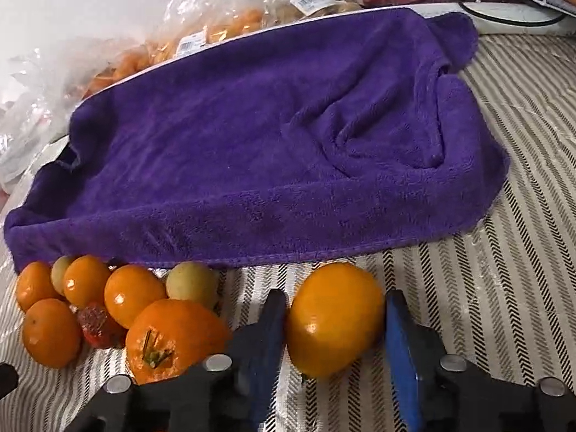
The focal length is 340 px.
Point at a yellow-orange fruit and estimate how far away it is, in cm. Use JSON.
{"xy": [334, 317], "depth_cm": 10.2}
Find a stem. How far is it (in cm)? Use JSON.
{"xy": [155, 357], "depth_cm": 9.5}
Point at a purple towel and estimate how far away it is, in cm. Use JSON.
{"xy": [274, 147], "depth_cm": 20.3}
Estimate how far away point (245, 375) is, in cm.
7.3
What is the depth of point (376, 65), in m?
0.230
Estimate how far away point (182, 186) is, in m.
0.203
